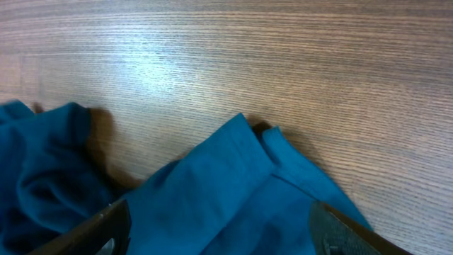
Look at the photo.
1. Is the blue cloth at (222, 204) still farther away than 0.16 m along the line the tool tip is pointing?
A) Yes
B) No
B
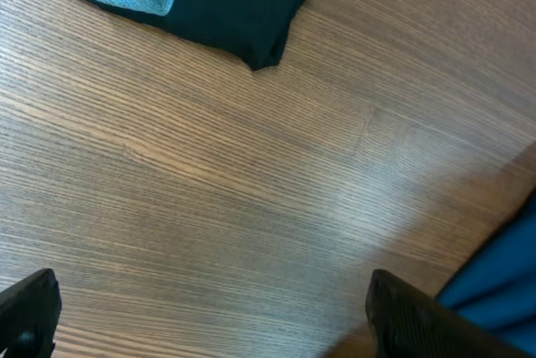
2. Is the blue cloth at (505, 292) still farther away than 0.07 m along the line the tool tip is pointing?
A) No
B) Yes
B
